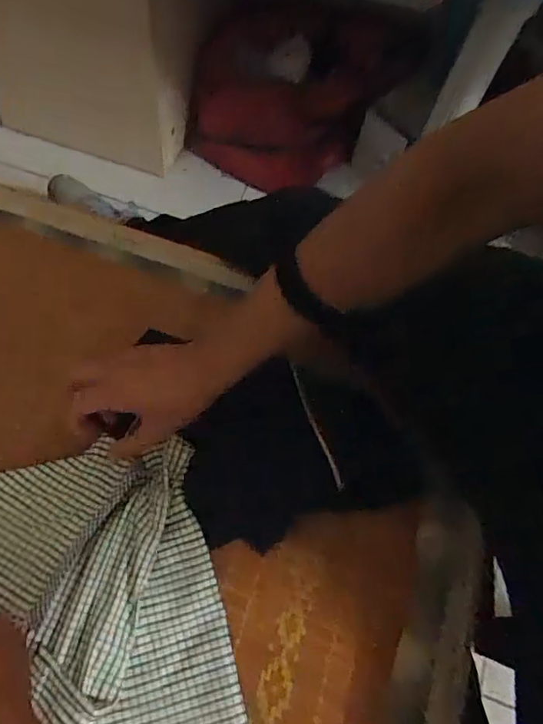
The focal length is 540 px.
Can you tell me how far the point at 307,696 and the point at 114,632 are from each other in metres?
0.179

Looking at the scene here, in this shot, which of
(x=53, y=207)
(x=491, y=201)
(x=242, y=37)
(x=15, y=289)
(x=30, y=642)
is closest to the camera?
(x=491, y=201)

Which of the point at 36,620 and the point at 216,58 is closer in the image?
the point at 36,620

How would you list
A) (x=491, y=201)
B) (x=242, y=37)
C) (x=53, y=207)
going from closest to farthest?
(x=491, y=201) < (x=53, y=207) < (x=242, y=37)

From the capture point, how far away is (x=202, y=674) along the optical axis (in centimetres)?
48.7

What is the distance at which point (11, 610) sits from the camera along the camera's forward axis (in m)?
0.477

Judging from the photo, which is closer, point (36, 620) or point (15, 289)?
point (36, 620)

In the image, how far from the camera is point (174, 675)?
0.483 meters

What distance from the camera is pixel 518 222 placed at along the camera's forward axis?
0.409 m

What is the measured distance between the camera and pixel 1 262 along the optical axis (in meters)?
0.612

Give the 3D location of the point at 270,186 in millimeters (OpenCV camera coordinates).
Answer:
(-9, -380, 1143)

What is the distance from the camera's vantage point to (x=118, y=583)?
49.8 cm

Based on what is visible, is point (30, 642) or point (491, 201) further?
point (30, 642)

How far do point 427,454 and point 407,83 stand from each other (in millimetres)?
718

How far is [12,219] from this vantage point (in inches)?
26.17

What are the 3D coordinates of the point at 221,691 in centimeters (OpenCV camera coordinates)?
(-4.8, 28.5, 48.5)

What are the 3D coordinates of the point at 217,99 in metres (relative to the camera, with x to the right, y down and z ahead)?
(-0.112, -0.525, 1.038)

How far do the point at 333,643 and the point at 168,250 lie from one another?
0.475 metres

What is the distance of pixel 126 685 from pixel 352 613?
0.701ft

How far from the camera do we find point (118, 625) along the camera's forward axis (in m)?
0.485

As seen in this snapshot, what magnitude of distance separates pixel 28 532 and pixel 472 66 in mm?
757

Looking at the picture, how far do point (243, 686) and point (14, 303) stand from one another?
45.8 centimetres

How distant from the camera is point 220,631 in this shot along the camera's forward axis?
19.83 inches
